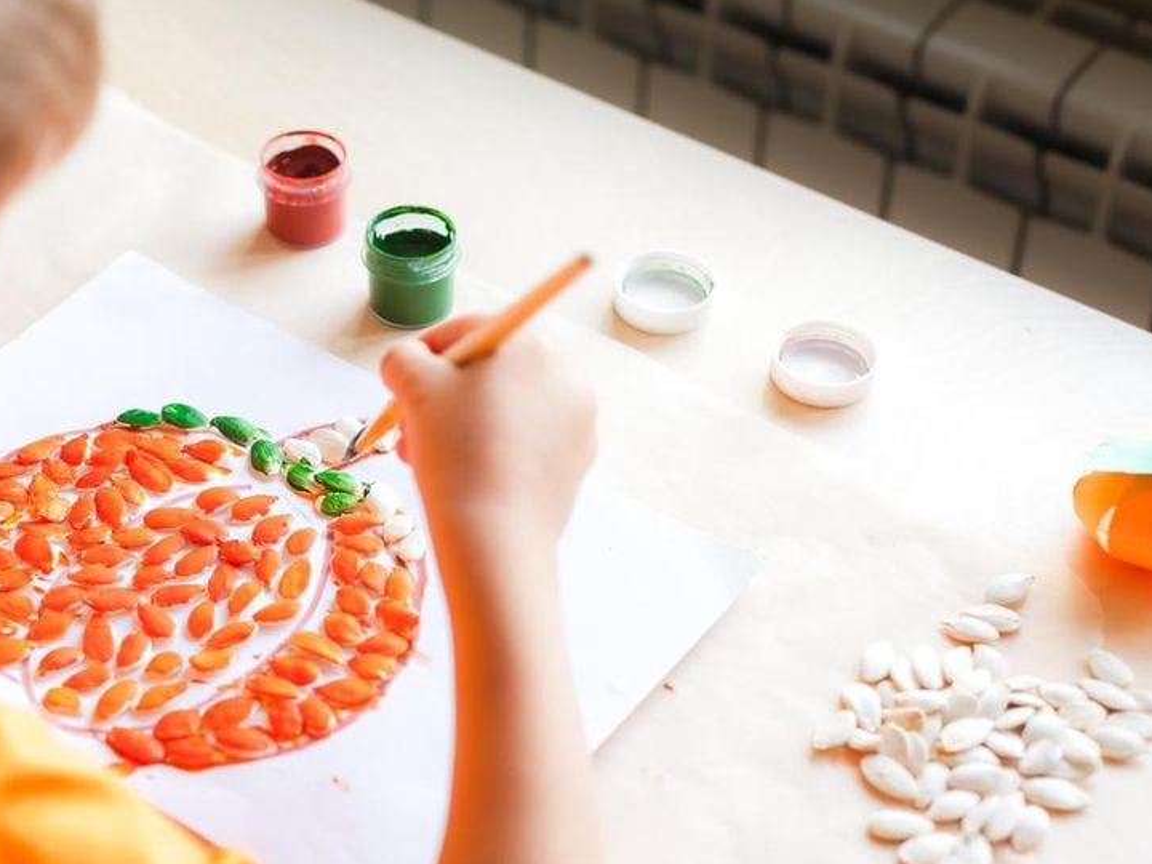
<question>How much is the distance from the pumpkin artwork seen at <183, 584> to the red paint jar seen at <304, 188>? Reply in plain English.</question>
<answer>Looks like 18.6 cm.</answer>
<question>Need depth of the green paint jar seen at <410, 266> from the camera. Reply in plain English.</question>
<answer>Maybe 96.5 cm.</answer>
<question>Determine whether the plastic jar lid seen at <664, 292> is positioned farther from the camera than the paintbrush.</question>
<answer>Yes</answer>
<question>Estimate the camera's range to the surface at <1119, 372>. Reply in plain English.</question>
<answer>It's about 96.1 cm away.</answer>
